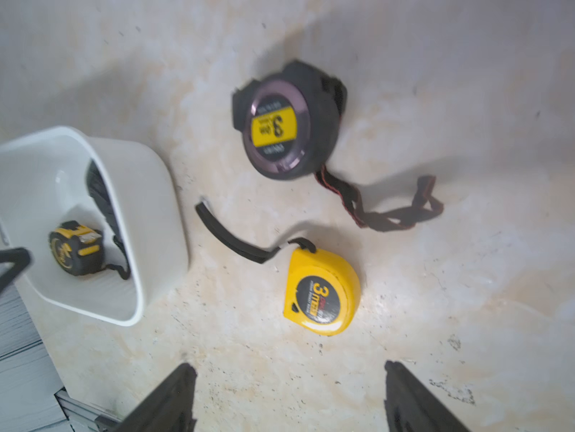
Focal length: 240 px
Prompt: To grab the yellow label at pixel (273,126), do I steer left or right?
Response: I'd say left.

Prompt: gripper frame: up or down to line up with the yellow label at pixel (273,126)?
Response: It's up in the gripper's frame.

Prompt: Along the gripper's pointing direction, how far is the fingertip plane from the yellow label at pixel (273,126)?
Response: Approx. 8.8 centimetres.

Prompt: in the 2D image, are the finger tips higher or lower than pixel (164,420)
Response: The finger tips are higher in the 2D image.

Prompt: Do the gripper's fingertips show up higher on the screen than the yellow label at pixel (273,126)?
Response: No.

